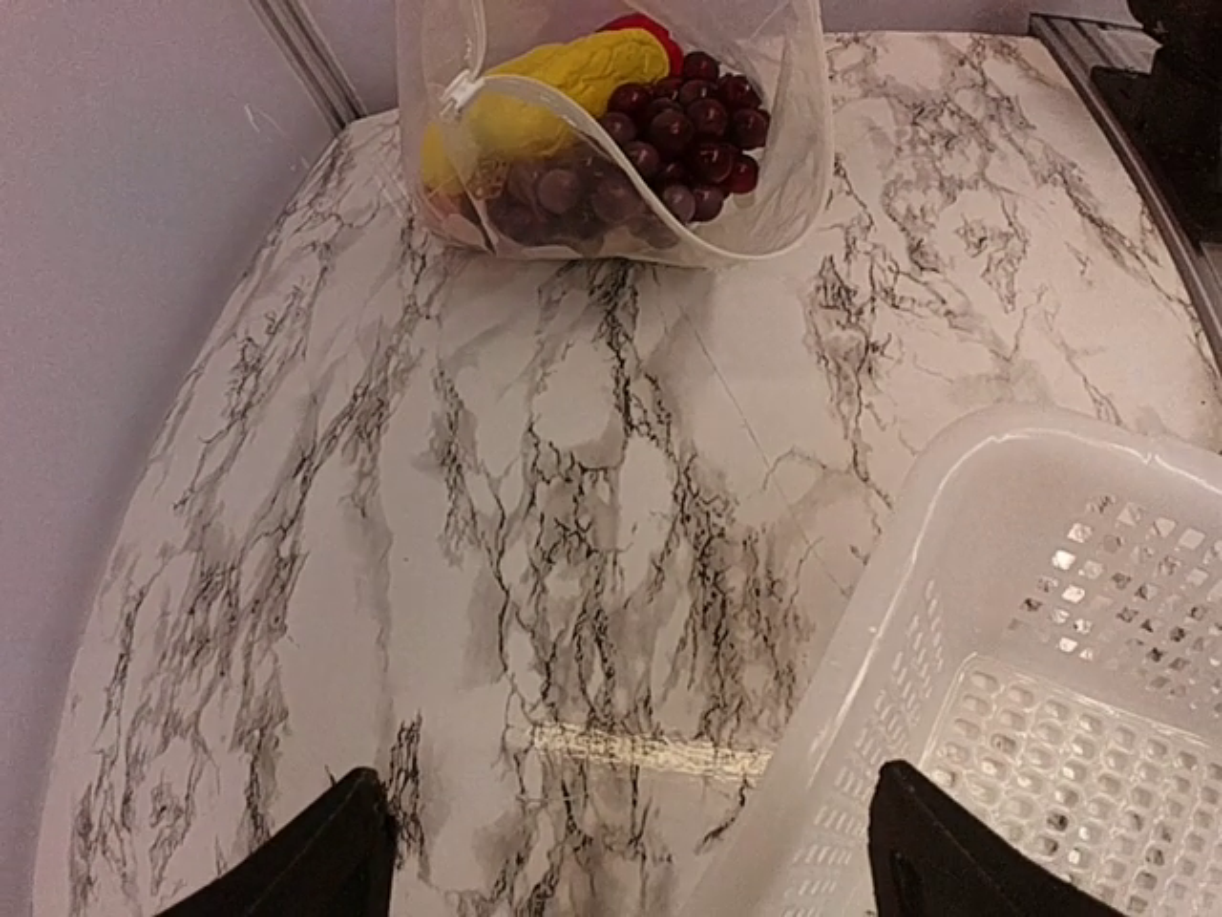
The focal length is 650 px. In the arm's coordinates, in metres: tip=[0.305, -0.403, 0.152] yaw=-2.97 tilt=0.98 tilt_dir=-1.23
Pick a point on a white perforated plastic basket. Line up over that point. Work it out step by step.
White perforated plastic basket: pixel (1024, 648)
Spot straight below the gripper: (729, 806)
Error right in the picture ≈ 0.115 m
Error up in the picture ≈ 0.042 m
Picture right, in the arm's axes = (cos(yaw), sin(yaw)) = (cos(-2.97), sin(-2.97)) = (-0.985, -0.171)
Picture up, in the arm's axes = (-sin(yaw), cos(yaw)) = (0.171, -0.985)
Move = error right × picture right + error up × picture up = 0.115 × (-0.985, -0.171) + 0.042 × (0.171, -0.985) = (-0.106, -0.061) m
Goal = tip + move = (0.305, -0.403) + (-0.106, -0.061) = (0.199, -0.464) m
Distance to move = √((-0.106)² + (-0.061)²) = 0.122 m
Lined up already (within 0.02 m)? 0.122 ≥ 0.02, so no
